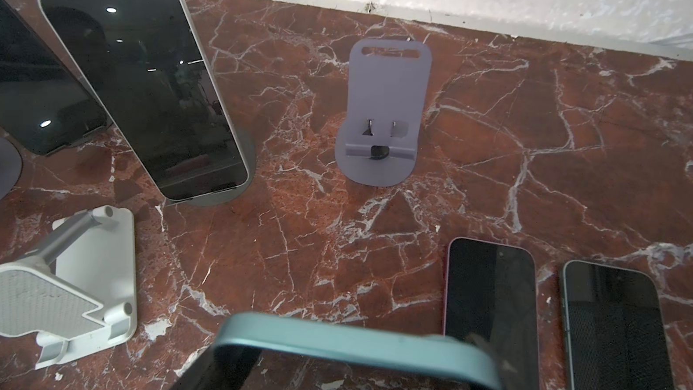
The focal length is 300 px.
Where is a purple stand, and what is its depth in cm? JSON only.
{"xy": [384, 109], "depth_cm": 23.3}
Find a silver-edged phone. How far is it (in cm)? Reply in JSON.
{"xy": [145, 81], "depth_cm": 19.0}
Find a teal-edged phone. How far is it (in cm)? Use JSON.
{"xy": [346, 344], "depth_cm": 6.7}
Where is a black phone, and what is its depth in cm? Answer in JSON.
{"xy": [3, 63], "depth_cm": 24.7}
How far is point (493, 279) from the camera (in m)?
0.245
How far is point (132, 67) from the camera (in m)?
0.184
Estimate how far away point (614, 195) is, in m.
0.279
